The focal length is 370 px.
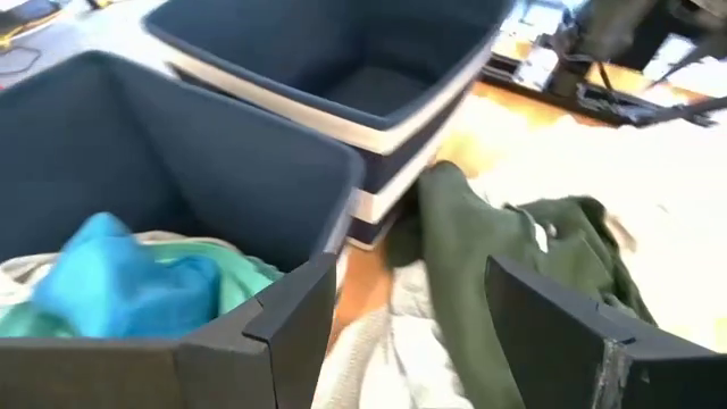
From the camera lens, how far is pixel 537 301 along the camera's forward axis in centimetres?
7.6

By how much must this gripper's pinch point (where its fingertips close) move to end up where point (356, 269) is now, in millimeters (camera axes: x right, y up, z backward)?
(-24, -61, -368)

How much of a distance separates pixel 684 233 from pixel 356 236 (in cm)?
46.0

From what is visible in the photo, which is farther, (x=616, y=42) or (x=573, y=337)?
(x=616, y=42)

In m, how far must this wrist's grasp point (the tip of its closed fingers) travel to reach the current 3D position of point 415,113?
0.192

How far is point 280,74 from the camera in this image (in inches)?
19.52

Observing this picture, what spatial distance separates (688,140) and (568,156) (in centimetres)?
20.7

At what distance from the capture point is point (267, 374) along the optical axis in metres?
0.061

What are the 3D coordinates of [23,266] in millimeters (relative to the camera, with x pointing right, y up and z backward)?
(-269, -45, -285)

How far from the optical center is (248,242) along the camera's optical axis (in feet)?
1.401

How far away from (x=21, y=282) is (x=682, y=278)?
27.49 inches

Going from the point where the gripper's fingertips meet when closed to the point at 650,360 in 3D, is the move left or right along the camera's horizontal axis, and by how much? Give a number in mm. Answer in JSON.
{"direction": "right", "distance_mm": 28}

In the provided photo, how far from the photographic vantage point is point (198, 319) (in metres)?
0.283

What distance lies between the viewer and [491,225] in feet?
1.317

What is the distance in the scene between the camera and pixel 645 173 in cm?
56.9

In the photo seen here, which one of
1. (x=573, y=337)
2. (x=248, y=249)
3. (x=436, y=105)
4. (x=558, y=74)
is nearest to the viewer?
(x=573, y=337)

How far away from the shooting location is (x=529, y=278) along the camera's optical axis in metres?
0.085

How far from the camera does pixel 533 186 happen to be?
1.821 ft

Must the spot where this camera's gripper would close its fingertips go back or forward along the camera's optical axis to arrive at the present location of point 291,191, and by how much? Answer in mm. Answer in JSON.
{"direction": "forward", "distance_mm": 197}

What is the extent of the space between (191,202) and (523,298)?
1.384ft

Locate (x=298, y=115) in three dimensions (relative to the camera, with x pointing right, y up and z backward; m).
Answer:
(-0.053, 0.072, -0.284)

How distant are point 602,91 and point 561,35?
142 millimetres

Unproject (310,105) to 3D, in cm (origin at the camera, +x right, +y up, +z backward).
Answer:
(-4.1, 7.5, -26.8)

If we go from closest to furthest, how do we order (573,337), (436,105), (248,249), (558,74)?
(573,337), (436,105), (248,249), (558,74)

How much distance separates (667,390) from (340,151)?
0.709 feet

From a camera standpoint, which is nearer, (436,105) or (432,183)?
(436,105)
